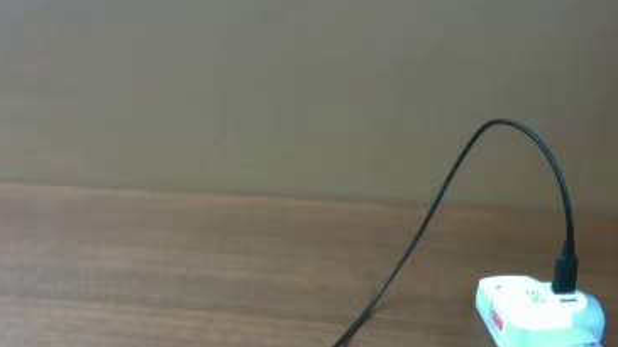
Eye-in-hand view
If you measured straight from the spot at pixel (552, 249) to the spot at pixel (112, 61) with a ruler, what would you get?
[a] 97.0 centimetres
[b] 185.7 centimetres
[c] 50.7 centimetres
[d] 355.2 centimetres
c
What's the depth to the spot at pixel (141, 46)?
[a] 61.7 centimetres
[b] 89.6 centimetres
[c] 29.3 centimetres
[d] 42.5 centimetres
a
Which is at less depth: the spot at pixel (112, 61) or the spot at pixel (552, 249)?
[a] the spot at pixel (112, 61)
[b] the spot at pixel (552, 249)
b
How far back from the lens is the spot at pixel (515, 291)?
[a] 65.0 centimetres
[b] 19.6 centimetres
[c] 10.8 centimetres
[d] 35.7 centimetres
d
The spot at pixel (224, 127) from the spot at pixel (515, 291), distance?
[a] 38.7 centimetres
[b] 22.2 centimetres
a
